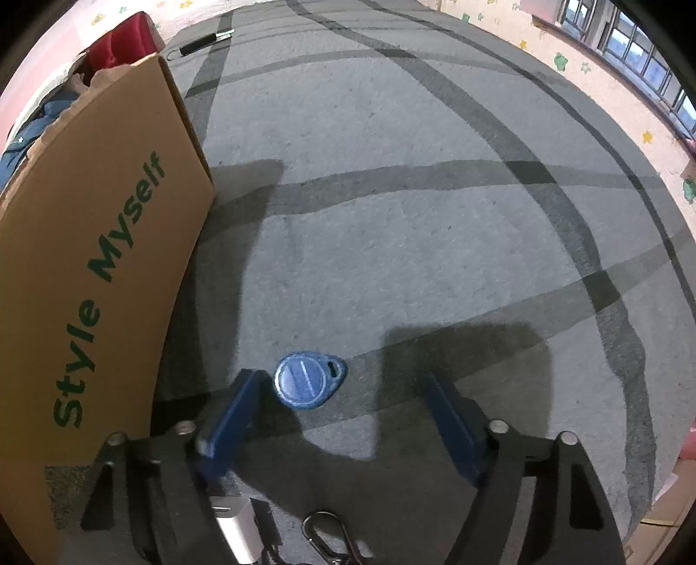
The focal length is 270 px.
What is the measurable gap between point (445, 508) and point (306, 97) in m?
0.34

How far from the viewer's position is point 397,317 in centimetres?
12.9

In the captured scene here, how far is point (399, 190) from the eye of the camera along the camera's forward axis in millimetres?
160

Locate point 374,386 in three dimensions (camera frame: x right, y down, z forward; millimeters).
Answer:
(14, 39, 117)

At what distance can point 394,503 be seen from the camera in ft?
0.32

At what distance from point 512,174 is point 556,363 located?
0.15 m

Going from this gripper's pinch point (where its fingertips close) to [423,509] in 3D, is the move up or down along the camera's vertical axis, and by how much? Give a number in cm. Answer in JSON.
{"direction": "down", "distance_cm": 6.3}

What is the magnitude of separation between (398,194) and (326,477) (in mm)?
163

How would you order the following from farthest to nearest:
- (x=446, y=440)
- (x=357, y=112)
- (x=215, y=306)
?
(x=357, y=112) > (x=215, y=306) > (x=446, y=440)

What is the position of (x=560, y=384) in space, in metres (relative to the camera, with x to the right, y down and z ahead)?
(0.126, 0.049, 0.112)

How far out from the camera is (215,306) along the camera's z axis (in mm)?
130

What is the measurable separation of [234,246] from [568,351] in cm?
21.2

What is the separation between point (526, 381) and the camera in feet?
0.38

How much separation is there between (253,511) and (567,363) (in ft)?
0.63

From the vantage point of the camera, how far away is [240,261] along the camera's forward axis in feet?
0.46

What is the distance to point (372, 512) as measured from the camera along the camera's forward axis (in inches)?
3.80

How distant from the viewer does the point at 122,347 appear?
0.290 feet

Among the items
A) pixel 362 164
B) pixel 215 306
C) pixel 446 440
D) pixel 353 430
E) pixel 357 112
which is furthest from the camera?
pixel 357 112

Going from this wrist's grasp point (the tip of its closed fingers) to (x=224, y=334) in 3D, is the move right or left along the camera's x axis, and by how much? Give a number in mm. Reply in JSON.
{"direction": "left", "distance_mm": 61}

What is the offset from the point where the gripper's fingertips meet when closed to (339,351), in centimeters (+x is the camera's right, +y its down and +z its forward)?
(-0.3, -1.3, -0.6)

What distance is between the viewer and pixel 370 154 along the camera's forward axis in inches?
6.82

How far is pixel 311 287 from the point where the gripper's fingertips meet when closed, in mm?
47

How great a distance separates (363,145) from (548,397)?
0.21 m

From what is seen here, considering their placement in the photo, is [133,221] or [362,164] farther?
[362,164]

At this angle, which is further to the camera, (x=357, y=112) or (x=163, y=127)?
(x=357, y=112)

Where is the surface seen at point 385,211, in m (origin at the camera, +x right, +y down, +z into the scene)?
(0.025, -0.053, 0.153)

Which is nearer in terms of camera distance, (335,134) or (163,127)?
(163,127)
